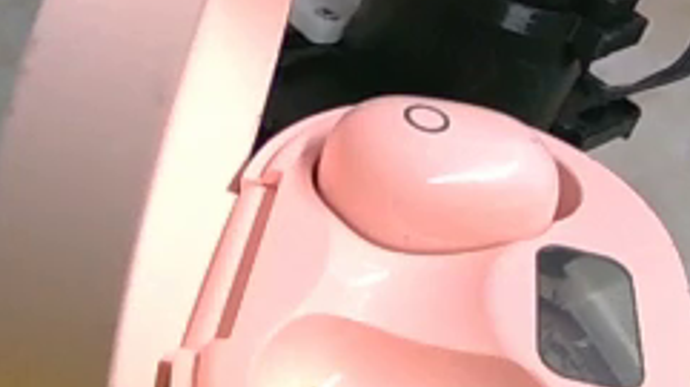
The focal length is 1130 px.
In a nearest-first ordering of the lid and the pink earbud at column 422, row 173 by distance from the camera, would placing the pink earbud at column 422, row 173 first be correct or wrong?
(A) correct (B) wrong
B
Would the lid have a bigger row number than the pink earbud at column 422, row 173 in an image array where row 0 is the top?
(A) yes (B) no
B
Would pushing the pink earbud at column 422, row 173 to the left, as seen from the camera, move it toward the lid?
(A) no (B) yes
B
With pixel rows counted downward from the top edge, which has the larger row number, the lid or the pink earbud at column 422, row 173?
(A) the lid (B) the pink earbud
B
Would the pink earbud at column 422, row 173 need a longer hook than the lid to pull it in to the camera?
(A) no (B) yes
B
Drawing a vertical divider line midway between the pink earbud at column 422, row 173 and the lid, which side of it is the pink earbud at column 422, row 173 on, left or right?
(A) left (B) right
B
